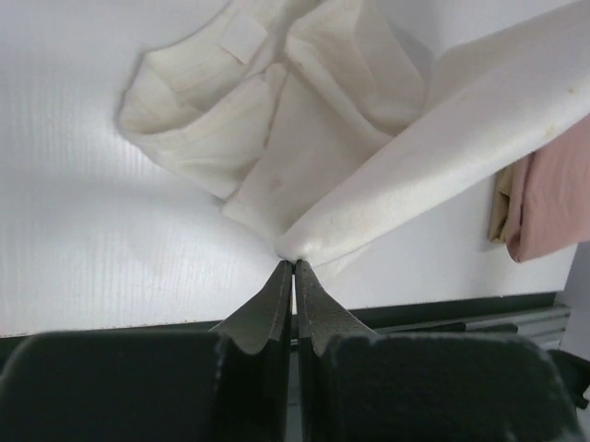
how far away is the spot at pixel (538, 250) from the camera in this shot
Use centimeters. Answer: Roughly 44.7 cm.
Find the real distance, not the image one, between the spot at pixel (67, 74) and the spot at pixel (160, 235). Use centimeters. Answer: Roughly 11.4 cm.
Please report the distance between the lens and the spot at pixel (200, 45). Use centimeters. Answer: Approximately 24.3 cm.
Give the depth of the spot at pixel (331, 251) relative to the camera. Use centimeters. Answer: Around 14.9 cm.
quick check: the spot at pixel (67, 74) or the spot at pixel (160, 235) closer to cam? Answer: The spot at pixel (67, 74).
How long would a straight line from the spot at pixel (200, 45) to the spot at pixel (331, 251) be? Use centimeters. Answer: 18.2 cm or so.
